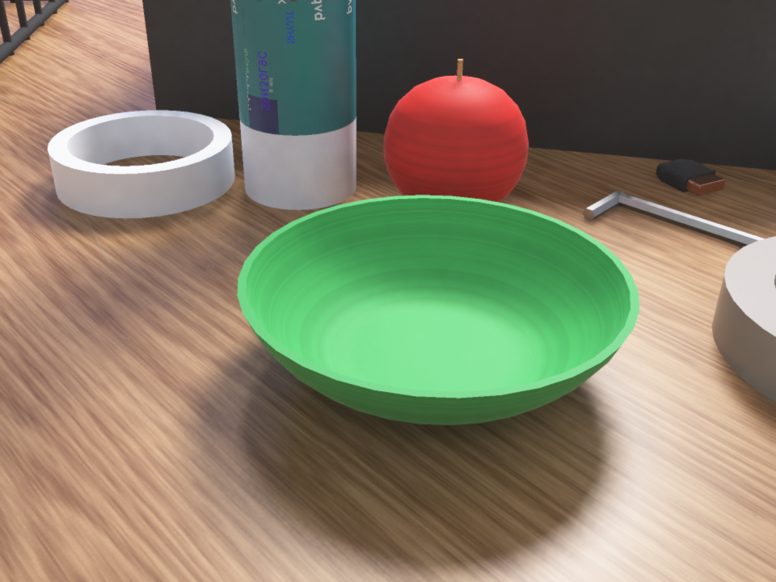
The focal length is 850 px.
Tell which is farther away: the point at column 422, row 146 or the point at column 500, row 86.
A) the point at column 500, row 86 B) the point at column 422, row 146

A) the point at column 500, row 86

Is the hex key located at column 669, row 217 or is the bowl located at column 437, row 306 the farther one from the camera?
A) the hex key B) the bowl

A) the hex key

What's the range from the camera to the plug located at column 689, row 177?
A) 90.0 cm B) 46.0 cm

B) 46.0 cm

